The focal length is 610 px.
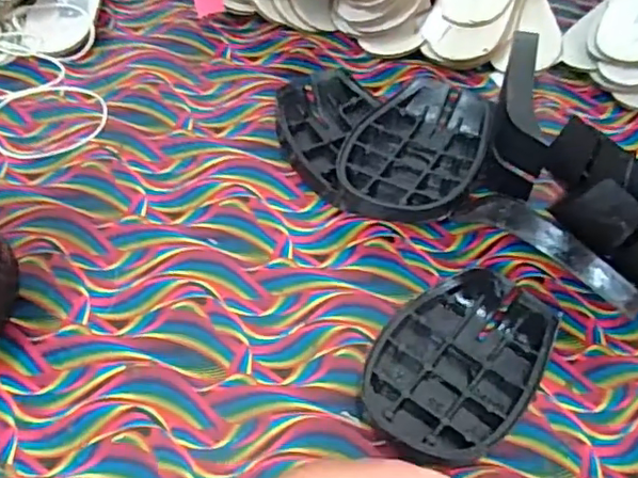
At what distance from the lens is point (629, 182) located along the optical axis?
0.311m

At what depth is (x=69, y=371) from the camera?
0.340 m

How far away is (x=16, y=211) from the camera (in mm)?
393

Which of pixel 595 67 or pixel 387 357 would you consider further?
pixel 595 67

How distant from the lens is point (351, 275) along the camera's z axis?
1.278ft

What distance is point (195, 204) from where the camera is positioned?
16.23 inches

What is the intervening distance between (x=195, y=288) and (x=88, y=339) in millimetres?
68

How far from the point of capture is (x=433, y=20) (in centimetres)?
49.7

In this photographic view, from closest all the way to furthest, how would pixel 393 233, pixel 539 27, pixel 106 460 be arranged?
pixel 106 460 → pixel 393 233 → pixel 539 27

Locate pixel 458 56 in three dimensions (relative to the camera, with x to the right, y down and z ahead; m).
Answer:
(0.108, -0.142, 0.474)

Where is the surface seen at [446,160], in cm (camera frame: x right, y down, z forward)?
(8.7, -5.4, 41.7)

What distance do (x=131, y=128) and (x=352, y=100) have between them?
163 millimetres

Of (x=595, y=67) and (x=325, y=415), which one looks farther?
(x=595, y=67)

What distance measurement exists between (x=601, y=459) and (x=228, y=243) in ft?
0.827

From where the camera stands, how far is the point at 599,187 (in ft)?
1.063

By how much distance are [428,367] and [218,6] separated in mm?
328

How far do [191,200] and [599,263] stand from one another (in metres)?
0.255

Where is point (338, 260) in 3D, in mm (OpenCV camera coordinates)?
(13, 14, 395)

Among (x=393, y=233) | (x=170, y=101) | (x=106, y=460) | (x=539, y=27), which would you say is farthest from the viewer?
(x=539, y=27)

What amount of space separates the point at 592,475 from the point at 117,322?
0.280 metres

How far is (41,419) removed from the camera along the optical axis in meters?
0.325

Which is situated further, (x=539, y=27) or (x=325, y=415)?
(x=539, y=27)

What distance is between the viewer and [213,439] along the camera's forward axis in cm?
32.8
